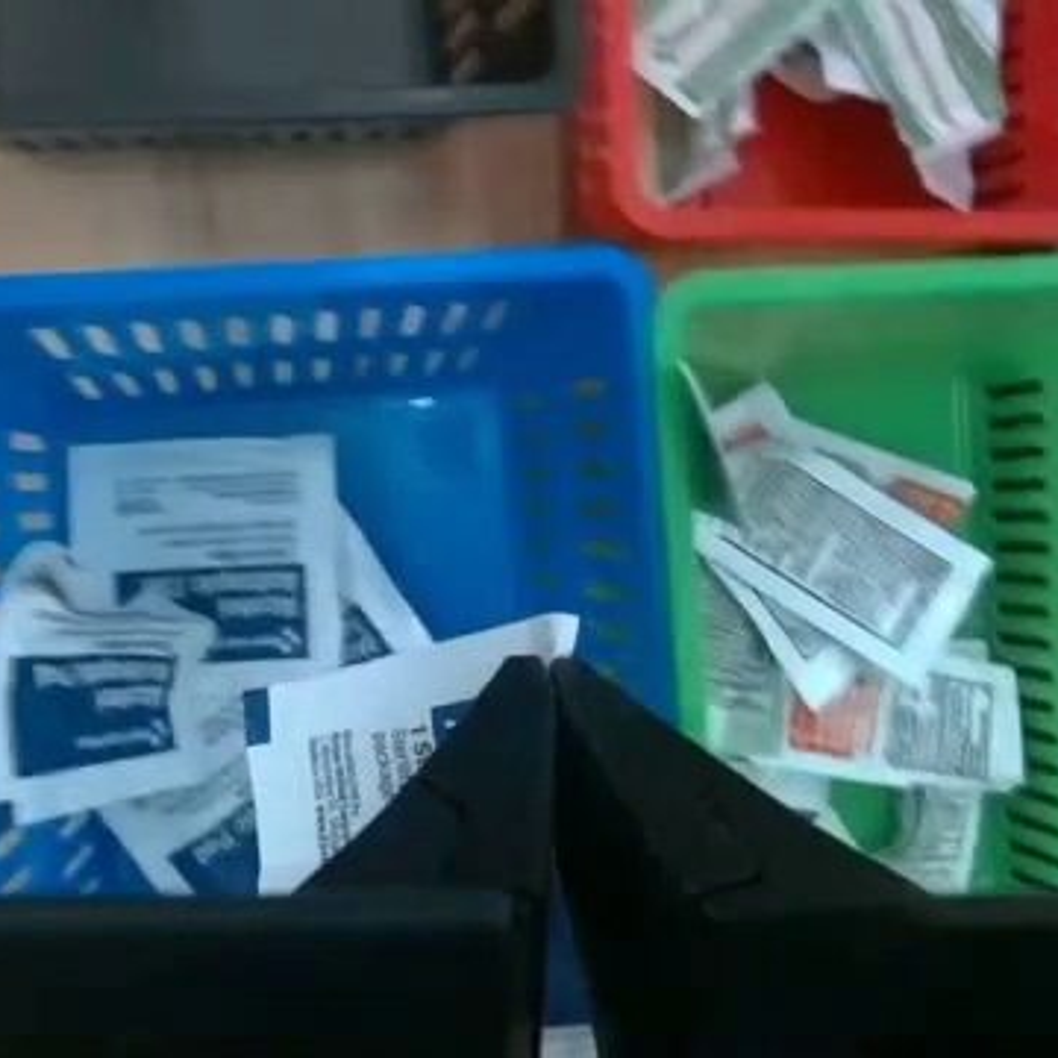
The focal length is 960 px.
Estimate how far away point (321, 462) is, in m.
0.183
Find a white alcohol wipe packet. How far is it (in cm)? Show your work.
Location: (107, 724)
Edge pixels: (94, 575), (113, 801)
Size in pixels = sqrt((113 - 94)**2 + (801 - 575)**2) = 227 px
Actual size ~ 4.0 cm
Depth = focal length * actual size / size in pixels = 960 * 4.0 / 227 = 16.9 cm
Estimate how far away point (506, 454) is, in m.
0.195
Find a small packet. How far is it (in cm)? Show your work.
Location: (204, 515)
Edge pixels: (93, 568), (337, 560)
Size in pixels = sqrt((337 - 93)**2 + (568 - 560)**2) = 244 px
Actual size ~ 4.5 cm
Depth = focal length * actual size / size in pixels = 960 * 4.5 / 244 = 17.7 cm
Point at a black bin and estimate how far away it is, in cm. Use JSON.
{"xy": [39, 74], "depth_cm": 17.9}
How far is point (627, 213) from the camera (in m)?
0.145
